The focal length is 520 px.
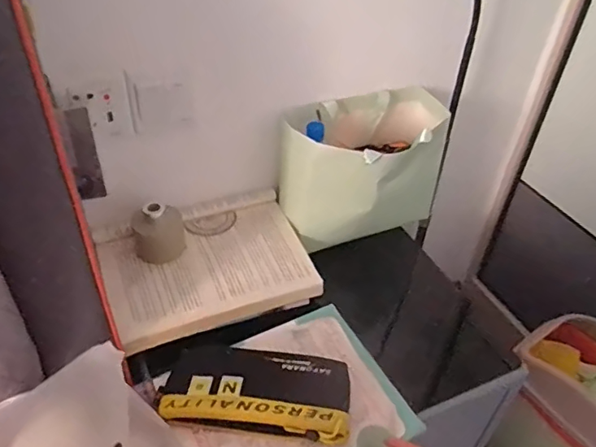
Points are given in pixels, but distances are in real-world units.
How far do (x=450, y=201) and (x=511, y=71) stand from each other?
318 mm

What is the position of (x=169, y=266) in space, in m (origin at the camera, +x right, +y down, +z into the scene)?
(-0.180, 0.061, 0.725)

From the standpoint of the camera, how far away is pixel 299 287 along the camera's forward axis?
0.719 m

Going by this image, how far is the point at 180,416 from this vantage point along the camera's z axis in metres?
0.580

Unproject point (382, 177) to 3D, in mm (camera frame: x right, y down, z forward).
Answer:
(120, -65, 733)

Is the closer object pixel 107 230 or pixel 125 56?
pixel 125 56

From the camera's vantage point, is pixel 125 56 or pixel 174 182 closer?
pixel 125 56

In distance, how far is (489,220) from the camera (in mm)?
1154

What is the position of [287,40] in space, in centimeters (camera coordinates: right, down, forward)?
(-1.5, -25.9, 73.0)

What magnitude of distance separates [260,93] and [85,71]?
0.799 feet

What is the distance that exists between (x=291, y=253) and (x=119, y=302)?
24.7 cm

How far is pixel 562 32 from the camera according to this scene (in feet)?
2.880

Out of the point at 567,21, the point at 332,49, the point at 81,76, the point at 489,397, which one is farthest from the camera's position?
the point at 567,21

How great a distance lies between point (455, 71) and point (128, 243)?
0.559 meters

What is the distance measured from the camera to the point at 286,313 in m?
0.733

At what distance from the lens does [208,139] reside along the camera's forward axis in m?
0.751

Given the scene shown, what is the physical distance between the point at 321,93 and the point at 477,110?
0.388 metres

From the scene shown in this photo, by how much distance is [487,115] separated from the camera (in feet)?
3.319

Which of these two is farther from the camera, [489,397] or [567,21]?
[567,21]

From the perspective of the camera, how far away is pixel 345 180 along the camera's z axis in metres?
0.710

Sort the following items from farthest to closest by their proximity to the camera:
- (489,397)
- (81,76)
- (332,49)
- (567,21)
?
(567,21), (332,49), (489,397), (81,76)

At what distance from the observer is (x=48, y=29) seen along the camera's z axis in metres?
0.556

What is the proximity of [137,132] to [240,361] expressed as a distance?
1.056 ft
